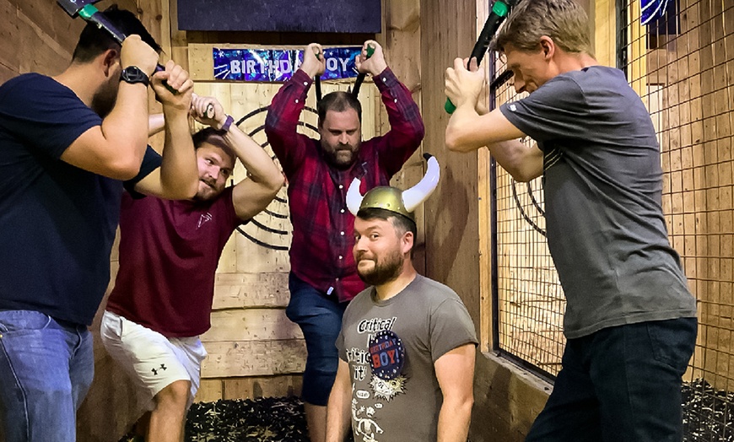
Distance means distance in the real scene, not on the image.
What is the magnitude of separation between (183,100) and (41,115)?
53 cm

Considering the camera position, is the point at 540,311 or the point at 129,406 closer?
the point at 540,311

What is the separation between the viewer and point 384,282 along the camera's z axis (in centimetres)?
223

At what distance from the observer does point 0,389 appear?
149 centimetres

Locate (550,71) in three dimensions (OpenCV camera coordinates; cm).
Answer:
(49, -40, 167)

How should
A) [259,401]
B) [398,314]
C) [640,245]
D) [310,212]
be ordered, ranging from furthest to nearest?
[259,401], [310,212], [398,314], [640,245]

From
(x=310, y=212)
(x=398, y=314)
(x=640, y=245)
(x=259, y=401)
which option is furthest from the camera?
(x=259, y=401)

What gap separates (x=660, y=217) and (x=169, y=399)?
190 centimetres

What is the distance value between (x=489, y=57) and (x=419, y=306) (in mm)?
1592

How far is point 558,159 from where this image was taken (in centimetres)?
161

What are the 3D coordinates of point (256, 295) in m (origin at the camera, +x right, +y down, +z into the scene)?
(-0.77, 0.52, 4.39)

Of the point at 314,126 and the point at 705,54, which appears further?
the point at 314,126

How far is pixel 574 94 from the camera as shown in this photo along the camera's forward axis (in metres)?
1.48

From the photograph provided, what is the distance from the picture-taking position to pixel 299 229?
3.24 meters

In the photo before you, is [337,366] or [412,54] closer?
[337,366]

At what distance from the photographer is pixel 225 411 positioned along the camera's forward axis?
415 cm

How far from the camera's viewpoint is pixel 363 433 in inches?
84.0

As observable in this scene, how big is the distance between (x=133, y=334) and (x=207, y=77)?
7.99 ft

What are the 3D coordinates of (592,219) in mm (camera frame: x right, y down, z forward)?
(542, -3, 1511)

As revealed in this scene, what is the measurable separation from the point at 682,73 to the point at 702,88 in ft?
0.44

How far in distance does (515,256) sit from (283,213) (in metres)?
2.00

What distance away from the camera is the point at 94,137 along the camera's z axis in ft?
4.89

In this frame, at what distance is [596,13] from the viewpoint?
230 cm
